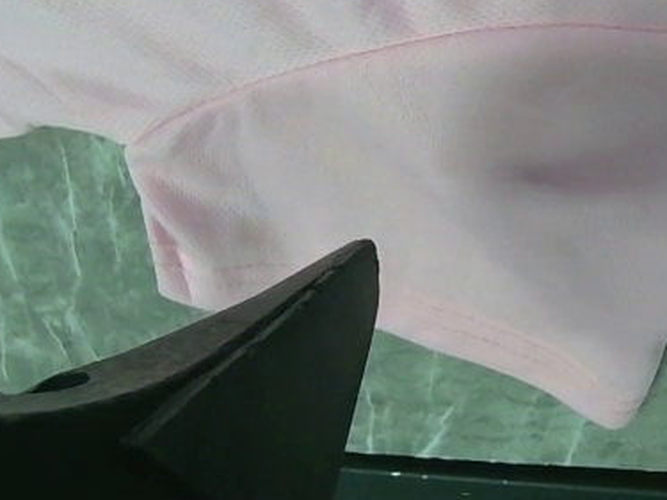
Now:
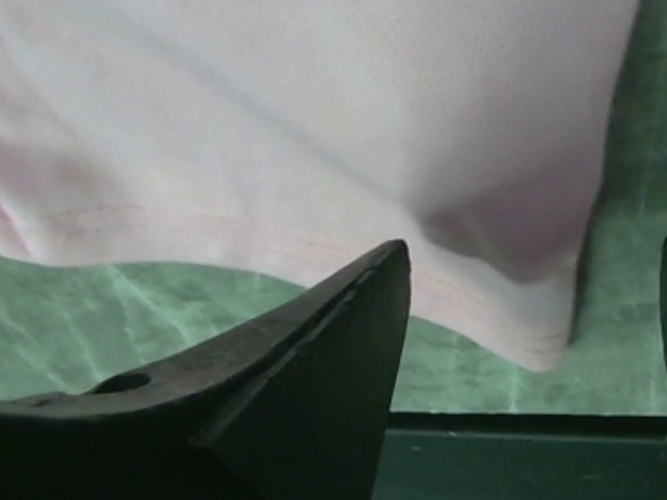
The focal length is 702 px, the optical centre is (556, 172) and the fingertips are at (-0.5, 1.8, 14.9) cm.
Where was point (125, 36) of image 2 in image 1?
[347, 138]
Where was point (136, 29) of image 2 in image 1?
[360, 134]
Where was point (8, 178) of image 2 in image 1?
[202, 235]
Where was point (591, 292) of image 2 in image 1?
[665, 367]
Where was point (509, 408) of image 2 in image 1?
[564, 460]
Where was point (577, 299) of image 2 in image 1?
[656, 373]
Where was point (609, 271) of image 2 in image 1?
out of view
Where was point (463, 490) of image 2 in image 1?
out of view
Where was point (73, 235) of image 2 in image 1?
[233, 285]
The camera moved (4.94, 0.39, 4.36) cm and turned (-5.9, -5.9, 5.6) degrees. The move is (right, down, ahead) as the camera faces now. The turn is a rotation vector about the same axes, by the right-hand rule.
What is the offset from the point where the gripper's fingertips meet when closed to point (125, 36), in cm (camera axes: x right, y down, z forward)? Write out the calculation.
In image 1: (347, 138)
Lens distortion: small
Corrected for the turn = (347, 138) rotated by (5.9, 5.9, -5.6) degrees = (416, 84)
Shift in x = 416 - 125 = 291 px
Pixels from centre = 416 - 556 = -140 px
Depth = (focal length * move right - pixels from centre * move ahead) / shift = (702 * 4.94 - (-140) * 4.36) / 291 = (3467.88 - (-610.4)) / 291 = 4078.28 / 291 = 14.0 cm
Right of the camera = (x - centre x) * depth / focal length = (125 - 556) * 14.0 / 702 = -8.6 cm
Down from the camera = (y - centre y) * depth / focal length = (36 - 172) * 14.0 / 702 = -2.7 cm
From the fingertips = (right, down, depth) - fingertips = (-8.6, -2.7, 14.0) - (-0.5, 1.8, 14.9) = (-8.1, -4.5, -0.9) cm
Between the fingers? no
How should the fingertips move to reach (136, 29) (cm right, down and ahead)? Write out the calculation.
In image 1: (360, 134)
Lens distortion: small
Corrected for the turn = (360, 134) rotated by (5.9, 5.9, -5.6) degrees = (428, 78)
Shift in x = 428 - 136 = 292 px
Pixels from centre = 428 - 556 = -128 px
Depth = (focal length * move right - pixels from centre * move ahead) / shift = (702 * 4.94 - (-128) * 4.36) / 292 = (3467.88 - (-558.08)) / 292 = 4025.96 / 292 = 13.8 cm
Right of the camera ≈ -8.4 cm
Down from the camera ≈ -2.9 cm
From the fingertips = (right, down, depth) - fingertips = (-8.4, -2.9, 13.8) - (-0.5, 1.8, 14.9) = (-7.9, -4.7, -1.1) cm
Between the fingers? no
